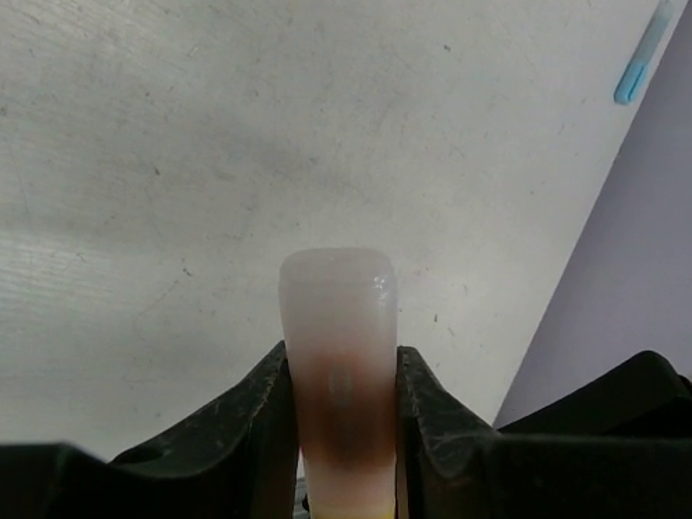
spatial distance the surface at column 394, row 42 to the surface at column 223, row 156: 13.3 centimeters
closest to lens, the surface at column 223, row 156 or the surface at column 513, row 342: the surface at column 223, row 156
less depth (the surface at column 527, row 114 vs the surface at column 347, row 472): the surface at column 347, row 472
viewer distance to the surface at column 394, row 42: 33.6 centimeters
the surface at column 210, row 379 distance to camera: 32.9 centimeters
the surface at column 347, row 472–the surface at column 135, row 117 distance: 18.0 centimeters
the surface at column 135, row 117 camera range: 24.3 centimeters
